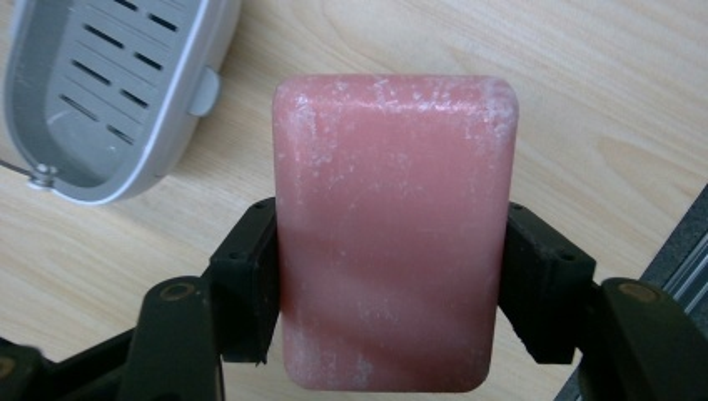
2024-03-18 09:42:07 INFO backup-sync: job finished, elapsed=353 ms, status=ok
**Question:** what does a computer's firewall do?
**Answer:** it filters network traffic to block unwanted connections.

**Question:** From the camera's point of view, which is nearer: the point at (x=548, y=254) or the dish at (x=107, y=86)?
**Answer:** point at (x=548, y=254)

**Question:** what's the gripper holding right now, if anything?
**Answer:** it's holding a pink bar that looks like soap.

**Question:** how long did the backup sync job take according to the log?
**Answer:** the backup sync job took 353 ms.

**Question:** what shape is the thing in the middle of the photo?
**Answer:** it's a rectangular block with rounded corners.

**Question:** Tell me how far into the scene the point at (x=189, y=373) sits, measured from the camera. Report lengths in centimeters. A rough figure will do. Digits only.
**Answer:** 5

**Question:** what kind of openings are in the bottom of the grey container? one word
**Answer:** slots

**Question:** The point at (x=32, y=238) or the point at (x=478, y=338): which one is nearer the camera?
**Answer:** point at (x=478, y=338)

